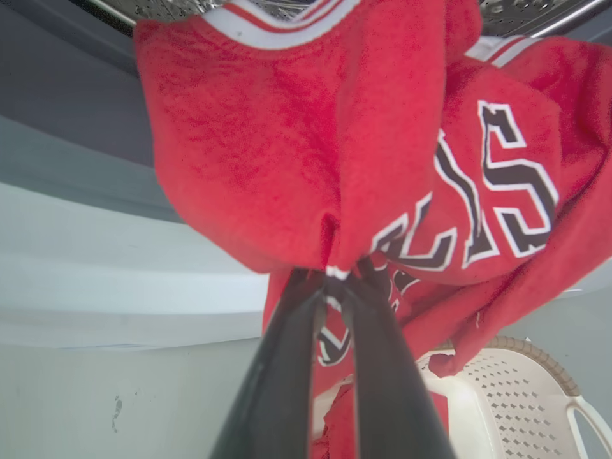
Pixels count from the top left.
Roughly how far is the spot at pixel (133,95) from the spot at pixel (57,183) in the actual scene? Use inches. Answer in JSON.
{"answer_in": 1.7}
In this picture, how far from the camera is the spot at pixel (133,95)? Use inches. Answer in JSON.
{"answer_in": 4.9}
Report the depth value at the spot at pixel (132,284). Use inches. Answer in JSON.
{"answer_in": 7.3}
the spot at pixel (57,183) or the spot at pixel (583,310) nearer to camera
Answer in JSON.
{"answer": "spot at pixel (57,183)"}
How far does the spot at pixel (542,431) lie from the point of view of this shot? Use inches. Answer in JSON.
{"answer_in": 11.3}
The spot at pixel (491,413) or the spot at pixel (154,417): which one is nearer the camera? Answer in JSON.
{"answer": "spot at pixel (491,413)"}
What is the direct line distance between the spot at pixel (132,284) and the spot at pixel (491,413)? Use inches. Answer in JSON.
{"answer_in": 16.3}
